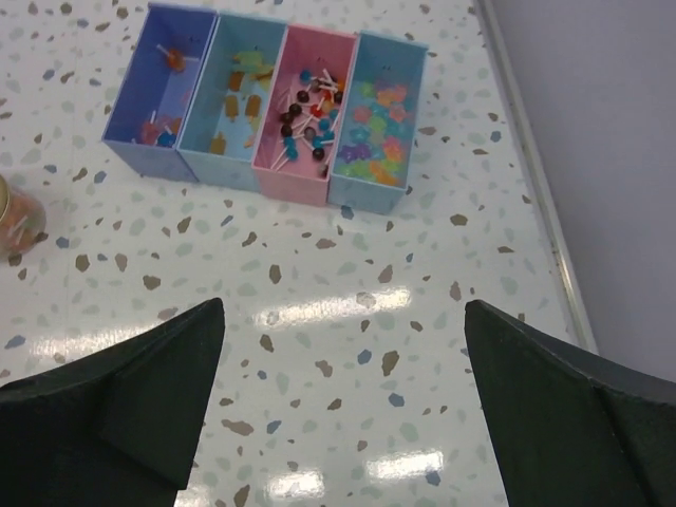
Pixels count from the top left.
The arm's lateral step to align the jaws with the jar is 322 mm left.
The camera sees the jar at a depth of 410 mm.
